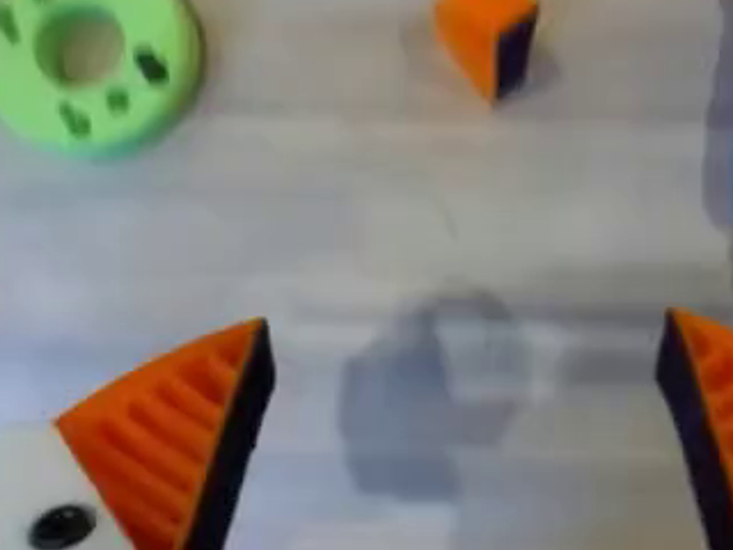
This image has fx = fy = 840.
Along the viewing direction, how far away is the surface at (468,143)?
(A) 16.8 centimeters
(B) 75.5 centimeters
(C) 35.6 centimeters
C

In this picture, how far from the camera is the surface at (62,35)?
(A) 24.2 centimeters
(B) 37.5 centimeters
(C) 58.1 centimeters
B

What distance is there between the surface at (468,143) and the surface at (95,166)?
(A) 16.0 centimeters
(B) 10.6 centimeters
A

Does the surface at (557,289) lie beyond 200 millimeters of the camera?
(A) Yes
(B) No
A

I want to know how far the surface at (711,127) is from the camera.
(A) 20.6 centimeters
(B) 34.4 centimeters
B

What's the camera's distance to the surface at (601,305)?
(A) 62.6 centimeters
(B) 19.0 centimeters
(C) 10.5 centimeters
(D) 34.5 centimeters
D

